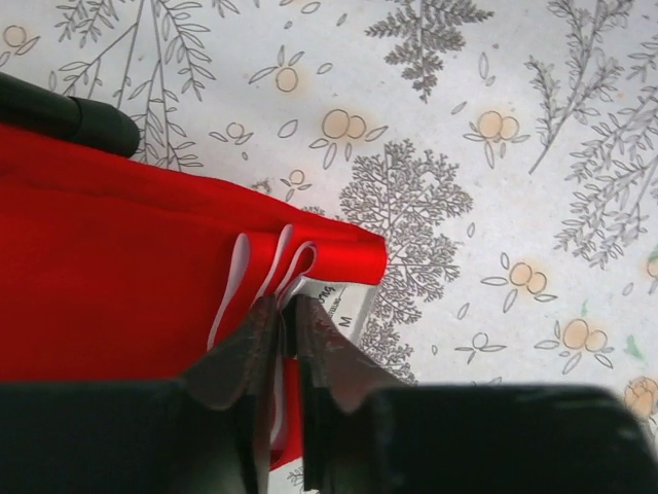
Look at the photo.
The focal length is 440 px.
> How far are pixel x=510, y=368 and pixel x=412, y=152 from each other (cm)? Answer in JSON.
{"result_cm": 10}
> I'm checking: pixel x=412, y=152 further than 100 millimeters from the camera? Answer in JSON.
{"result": true}
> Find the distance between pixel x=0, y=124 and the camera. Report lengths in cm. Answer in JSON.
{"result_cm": 11}
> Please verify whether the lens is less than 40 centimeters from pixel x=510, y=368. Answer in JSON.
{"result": true}
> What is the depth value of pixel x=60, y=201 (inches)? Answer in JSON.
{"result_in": 5}
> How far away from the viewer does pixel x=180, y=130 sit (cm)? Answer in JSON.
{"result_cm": 16}
